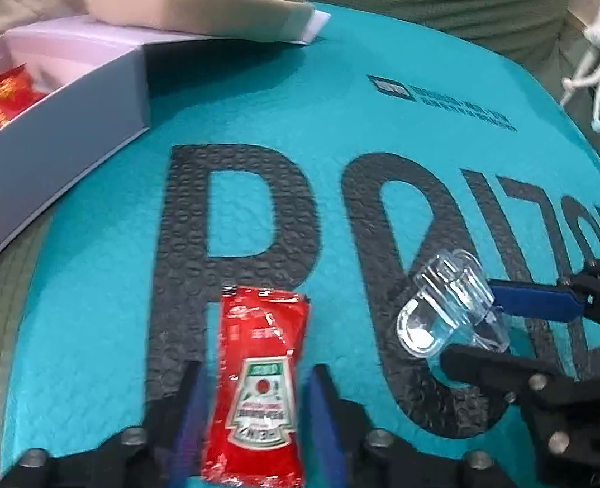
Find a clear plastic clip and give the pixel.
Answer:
[442,307]

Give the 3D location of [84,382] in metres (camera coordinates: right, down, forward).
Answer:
(-0.082, 0.052, 0.105)

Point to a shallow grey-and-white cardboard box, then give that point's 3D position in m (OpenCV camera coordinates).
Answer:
[6, 166], at (-0.133, -0.041, 0.113)

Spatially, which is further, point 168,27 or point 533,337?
point 168,27

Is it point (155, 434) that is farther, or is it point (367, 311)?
point (367, 311)

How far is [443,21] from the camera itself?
51.3cm

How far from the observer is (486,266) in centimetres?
18.3

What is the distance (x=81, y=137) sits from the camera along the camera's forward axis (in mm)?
151

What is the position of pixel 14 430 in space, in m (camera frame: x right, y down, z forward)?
(-0.111, 0.072, 0.085)

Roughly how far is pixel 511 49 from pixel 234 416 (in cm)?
80.3

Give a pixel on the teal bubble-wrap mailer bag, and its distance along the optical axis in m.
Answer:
(101, 366), 0.111 m

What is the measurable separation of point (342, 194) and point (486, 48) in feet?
2.097

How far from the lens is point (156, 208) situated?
16.1 cm

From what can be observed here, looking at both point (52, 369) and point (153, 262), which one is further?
point (153, 262)

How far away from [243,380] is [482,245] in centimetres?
16.2

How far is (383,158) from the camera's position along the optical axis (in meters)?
0.219

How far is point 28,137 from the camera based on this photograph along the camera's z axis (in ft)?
0.388

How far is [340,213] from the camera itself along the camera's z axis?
0.181 metres

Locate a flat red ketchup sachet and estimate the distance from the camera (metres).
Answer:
[254,391], 0.111 metres

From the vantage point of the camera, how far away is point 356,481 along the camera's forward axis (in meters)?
0.063

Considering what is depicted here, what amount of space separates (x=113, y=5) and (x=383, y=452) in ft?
0.952
